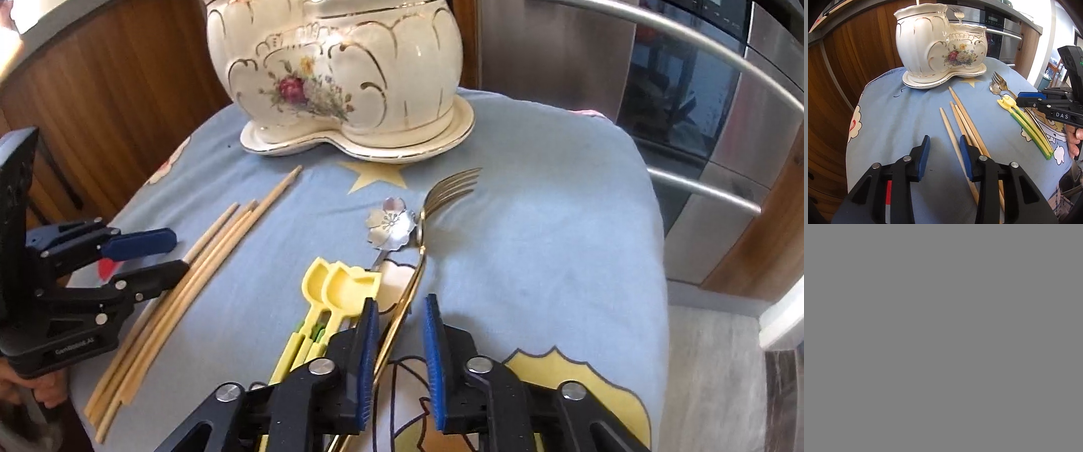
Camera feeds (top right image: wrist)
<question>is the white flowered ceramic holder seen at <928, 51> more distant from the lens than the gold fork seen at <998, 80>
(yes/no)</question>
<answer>no</answer>
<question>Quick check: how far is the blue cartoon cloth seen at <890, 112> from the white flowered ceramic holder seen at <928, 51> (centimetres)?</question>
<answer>10.8 cm</answer>
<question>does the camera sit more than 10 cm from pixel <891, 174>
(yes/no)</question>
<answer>no</answer>
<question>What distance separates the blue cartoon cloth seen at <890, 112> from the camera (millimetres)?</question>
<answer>154 mm</answer>
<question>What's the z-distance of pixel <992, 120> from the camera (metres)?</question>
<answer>0.146 m</answer>
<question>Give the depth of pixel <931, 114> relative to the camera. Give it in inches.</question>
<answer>6.1 in</answer>
